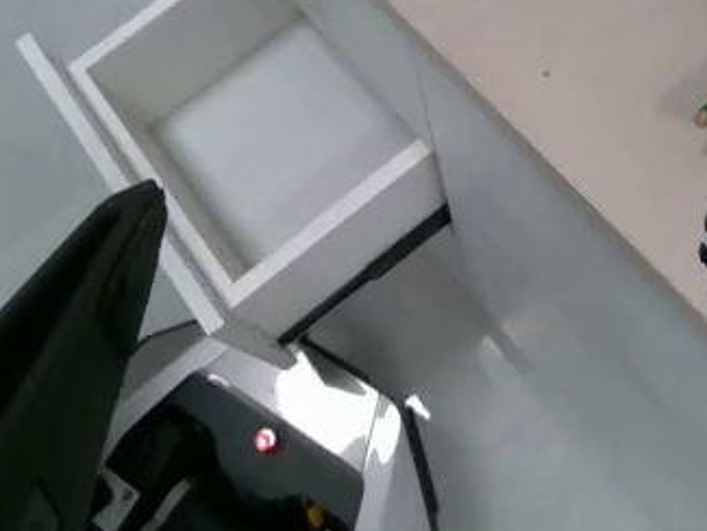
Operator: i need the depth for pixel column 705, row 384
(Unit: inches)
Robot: roughly 14.5 inches
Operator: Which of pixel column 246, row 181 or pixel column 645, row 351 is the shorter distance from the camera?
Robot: pixel column 645, row 351
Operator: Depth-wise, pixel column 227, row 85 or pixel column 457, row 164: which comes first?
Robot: pixel column 457, row 164
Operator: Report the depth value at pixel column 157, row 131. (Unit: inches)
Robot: roughly 33.2 inches
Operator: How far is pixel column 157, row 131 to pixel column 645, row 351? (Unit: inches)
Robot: roughly 24.5 inches
